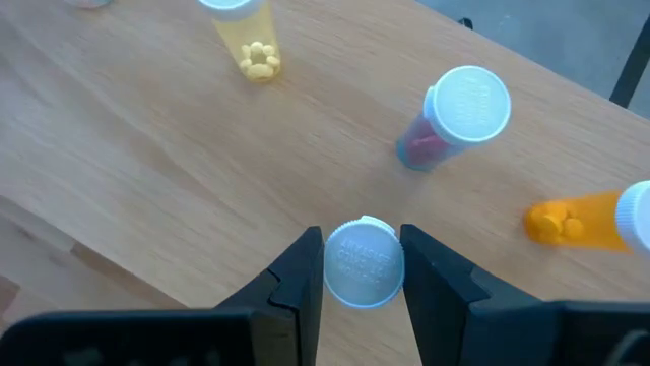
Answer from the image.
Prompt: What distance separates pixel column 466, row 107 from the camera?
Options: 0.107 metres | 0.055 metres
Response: 0.107 metres

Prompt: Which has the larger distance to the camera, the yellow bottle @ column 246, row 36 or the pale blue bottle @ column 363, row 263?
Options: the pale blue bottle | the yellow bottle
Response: the yellow bottle

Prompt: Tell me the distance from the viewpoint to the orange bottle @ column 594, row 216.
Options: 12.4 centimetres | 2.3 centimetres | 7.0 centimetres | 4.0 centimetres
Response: 12.4 centimetres

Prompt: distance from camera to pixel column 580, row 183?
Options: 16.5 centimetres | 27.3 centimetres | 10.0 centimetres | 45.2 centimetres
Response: 16.5 centimetres

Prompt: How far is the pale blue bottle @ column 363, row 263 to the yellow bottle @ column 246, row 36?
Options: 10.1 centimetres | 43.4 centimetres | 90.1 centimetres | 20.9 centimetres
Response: 10.1 centimetres

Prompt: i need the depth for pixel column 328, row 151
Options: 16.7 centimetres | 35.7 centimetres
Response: 16.7 centimetres

